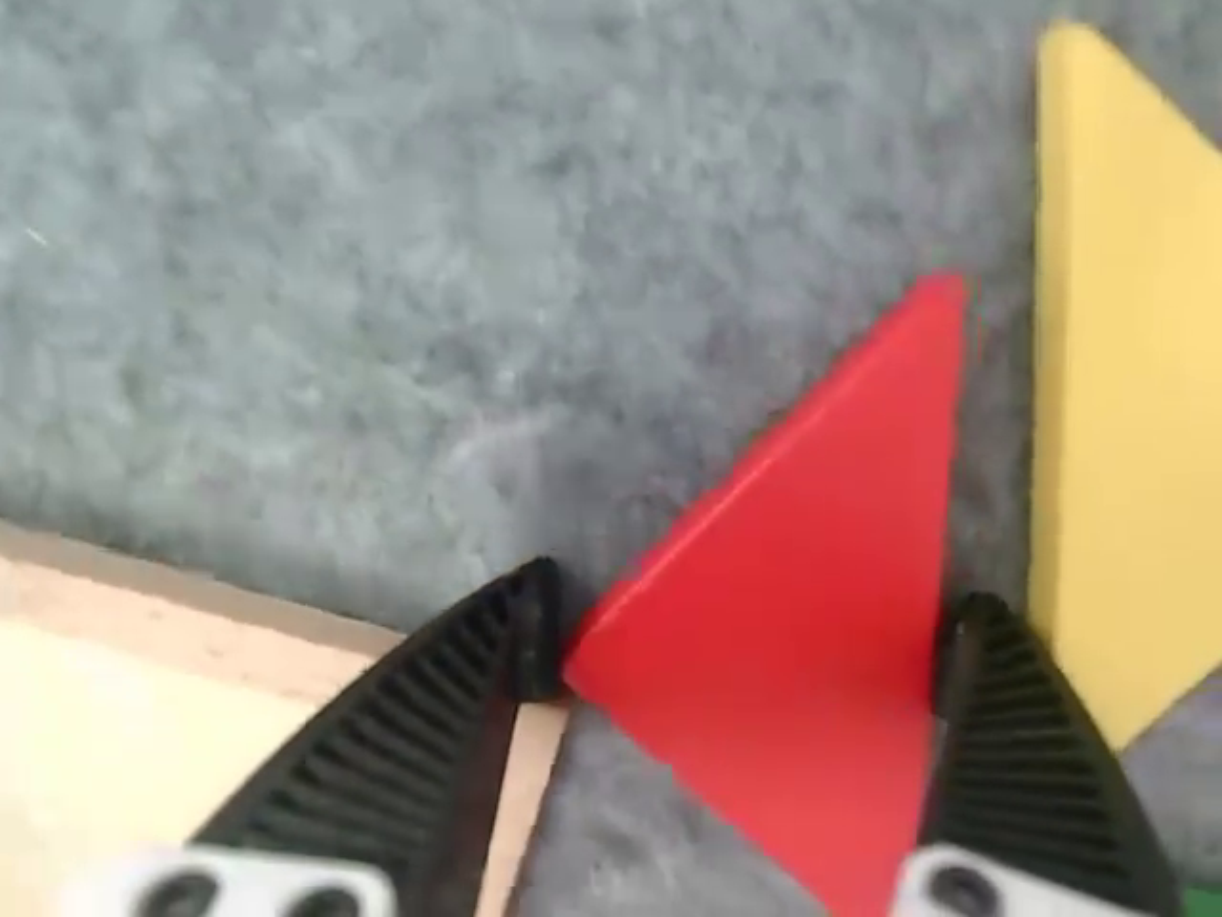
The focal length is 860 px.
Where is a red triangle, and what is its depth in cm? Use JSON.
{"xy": [760, 654], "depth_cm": 11.6}
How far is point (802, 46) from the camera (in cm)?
10.3
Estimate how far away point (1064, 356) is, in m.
0.106
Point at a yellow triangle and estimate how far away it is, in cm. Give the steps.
Position in the image: (1127, 501)
Edge pixels: (1125, 60), (1125, 744)
Size in pixels = 744 − 60 = 684 px
Real size ≈ 8.6 cm
Depth = focal length × real size ÷ size in pixels = 860 × 8.6 ÷ 684 = 10.8 cm
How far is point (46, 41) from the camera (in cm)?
10.5
